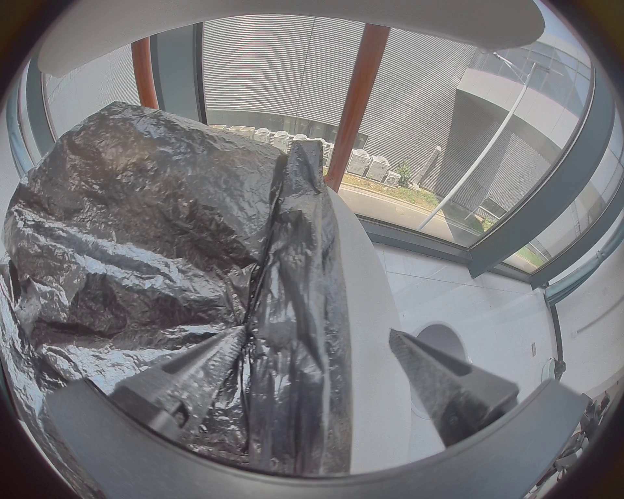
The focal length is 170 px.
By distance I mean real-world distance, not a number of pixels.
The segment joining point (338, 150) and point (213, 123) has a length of 532 mm.
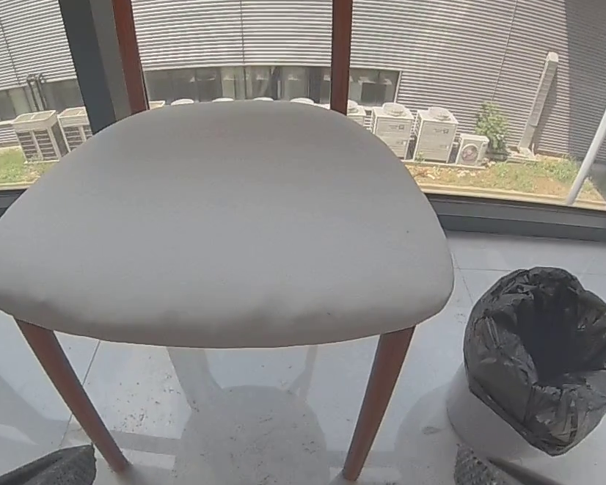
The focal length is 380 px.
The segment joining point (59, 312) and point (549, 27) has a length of 1042 mm.
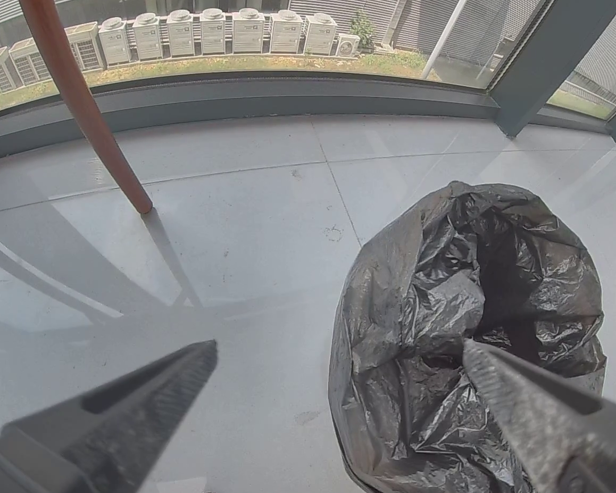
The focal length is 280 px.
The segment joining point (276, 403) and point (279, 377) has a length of 33 mm.
